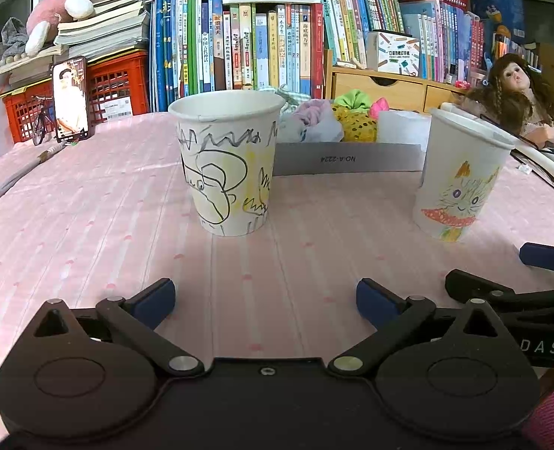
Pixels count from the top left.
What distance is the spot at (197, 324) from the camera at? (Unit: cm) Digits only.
14.0
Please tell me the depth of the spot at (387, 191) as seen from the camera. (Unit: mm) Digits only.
256
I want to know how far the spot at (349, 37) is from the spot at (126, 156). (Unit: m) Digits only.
0.550
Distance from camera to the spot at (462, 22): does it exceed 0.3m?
Yes
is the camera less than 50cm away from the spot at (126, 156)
Yes
